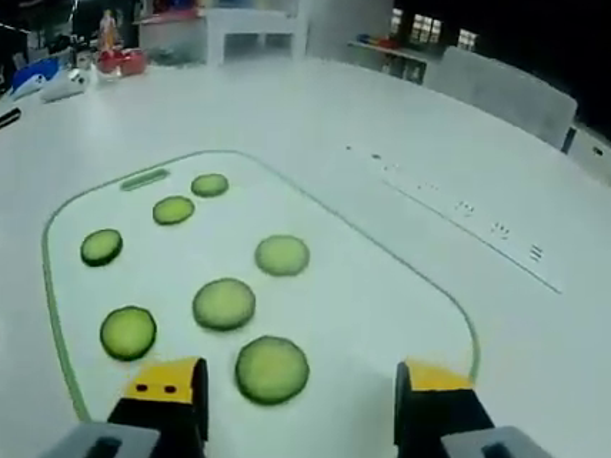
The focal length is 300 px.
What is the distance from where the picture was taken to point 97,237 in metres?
0.17

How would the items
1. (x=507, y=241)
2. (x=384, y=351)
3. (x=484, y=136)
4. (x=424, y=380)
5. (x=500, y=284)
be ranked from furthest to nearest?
(x=484, y=136) → (x=507, y=241) → (x=500, y=284) → (x=384, y=351) → (x=424, y=380)

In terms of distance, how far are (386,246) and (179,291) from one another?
0.456 feet

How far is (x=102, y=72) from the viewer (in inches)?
21.23

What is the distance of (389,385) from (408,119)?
1.476ft

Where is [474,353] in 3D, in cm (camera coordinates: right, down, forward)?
(9.4, 7.0, 13.9)

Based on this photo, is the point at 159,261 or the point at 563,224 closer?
the point at 159,261

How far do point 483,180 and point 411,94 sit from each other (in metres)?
0.43

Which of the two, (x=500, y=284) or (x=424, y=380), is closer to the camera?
(x=424, y=380)

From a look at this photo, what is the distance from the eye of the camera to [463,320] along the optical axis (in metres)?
0.16

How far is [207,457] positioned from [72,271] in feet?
0.46

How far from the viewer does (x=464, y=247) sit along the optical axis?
21.7 centimetres

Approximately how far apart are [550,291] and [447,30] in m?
3.72

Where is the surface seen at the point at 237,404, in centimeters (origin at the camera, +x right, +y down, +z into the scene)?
(-2.9, 7.5, 11.1)

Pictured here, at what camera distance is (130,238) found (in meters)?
0.18

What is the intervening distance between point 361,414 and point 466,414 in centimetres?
5.8

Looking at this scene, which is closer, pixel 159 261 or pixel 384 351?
pixel 384 351

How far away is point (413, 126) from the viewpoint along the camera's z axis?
43.7cm

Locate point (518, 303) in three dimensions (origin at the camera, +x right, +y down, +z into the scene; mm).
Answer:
(154, 55, 173)

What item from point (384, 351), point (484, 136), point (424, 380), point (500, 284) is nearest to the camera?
point (424, 380)

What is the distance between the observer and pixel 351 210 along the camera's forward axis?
0.777ft

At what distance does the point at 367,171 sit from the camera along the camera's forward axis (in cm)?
29.3

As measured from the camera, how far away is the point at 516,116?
0.65 metres
